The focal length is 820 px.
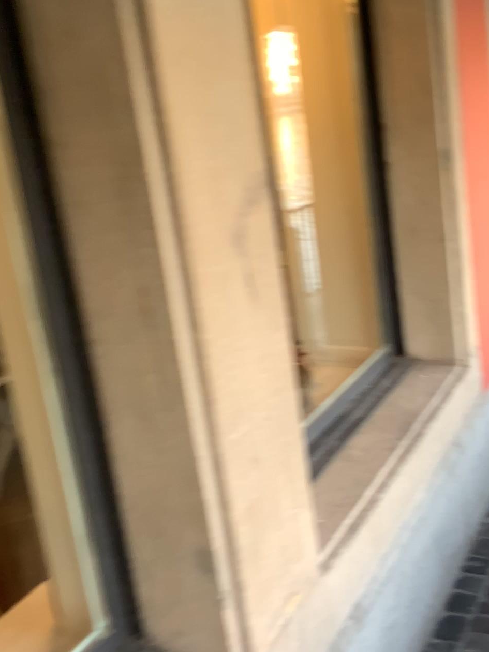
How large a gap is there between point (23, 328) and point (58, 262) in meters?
0.14

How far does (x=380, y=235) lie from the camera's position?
2730 mm

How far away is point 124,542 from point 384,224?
1569mm

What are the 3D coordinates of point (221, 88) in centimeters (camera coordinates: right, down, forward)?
(-4, -39, 134)

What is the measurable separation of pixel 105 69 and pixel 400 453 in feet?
4.47

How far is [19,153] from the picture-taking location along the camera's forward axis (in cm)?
128

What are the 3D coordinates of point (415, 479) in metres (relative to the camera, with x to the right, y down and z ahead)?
(0.47, 0.42, 2.23)

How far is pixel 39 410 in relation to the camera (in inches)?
57.9

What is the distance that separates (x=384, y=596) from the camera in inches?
78.4

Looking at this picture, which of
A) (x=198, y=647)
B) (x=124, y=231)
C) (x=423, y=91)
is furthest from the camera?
(x=423, y=91)

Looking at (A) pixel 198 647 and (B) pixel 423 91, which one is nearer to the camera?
(A) pixel 198 647

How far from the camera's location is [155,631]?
1.48m

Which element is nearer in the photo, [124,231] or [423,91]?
[124,231]

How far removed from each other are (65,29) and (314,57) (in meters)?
1.64

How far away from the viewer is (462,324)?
2684 mm

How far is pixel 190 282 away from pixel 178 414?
0.21 metres

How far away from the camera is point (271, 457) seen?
4.96 feet

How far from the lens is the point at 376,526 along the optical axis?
1.98 m

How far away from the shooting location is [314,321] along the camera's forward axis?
3.00 meters

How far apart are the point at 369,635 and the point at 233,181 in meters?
1.13

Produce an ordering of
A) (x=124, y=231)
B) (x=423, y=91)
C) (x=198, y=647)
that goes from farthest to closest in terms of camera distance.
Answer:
(x=423, y=91), (x=198, y=647), (x=124, y=231)

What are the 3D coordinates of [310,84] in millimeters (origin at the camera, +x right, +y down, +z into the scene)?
(222, -810, 2731)
